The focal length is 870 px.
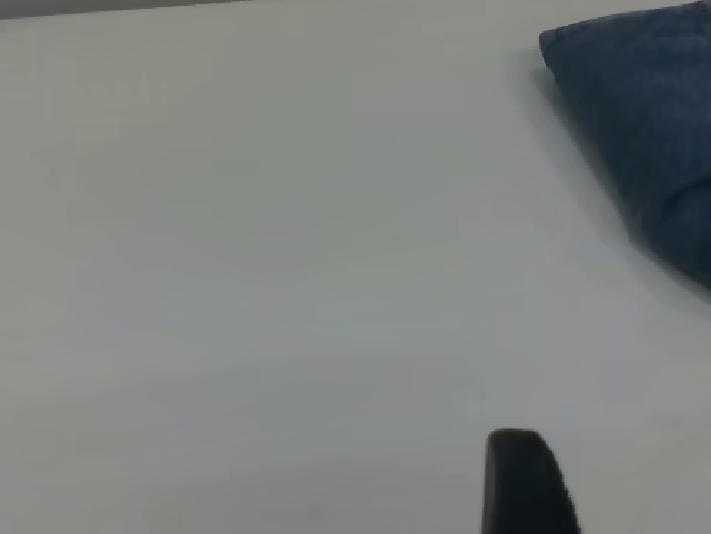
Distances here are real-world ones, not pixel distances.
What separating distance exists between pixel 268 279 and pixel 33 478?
176mm

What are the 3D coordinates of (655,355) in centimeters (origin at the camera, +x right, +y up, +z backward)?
(17.6, -5.2, -51.3)

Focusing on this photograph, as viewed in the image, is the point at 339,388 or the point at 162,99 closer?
the point at 339,388

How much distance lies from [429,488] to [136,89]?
37.1 cm

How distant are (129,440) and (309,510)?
4.22 inches

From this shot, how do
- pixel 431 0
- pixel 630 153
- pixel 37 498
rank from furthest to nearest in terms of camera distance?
pixel 431 0 → pixel 630 153 → pixel 37 498

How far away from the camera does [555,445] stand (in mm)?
476

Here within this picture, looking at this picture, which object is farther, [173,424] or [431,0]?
[431,0]

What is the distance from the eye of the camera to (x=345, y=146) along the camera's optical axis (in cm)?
61.7

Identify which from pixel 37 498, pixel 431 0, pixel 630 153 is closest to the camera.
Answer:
pixel 37 498

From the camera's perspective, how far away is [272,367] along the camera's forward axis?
0.51 m

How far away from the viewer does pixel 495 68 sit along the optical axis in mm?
670

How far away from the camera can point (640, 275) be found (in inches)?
21.60

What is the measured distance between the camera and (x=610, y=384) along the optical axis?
500mm

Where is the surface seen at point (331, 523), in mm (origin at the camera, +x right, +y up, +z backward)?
(-13, -132, -448)

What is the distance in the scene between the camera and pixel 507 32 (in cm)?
69.5

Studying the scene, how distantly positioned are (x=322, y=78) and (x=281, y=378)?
261 mm

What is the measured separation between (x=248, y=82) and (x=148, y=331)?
0.23m

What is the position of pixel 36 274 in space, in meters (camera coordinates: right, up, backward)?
(-0.197, -0.005, -0.545)

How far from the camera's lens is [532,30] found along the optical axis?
69.7 cm

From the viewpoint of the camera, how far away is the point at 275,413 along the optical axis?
1.599 ft

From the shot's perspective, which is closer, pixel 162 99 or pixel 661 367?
pixel 661 367

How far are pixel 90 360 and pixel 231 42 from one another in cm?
29.5
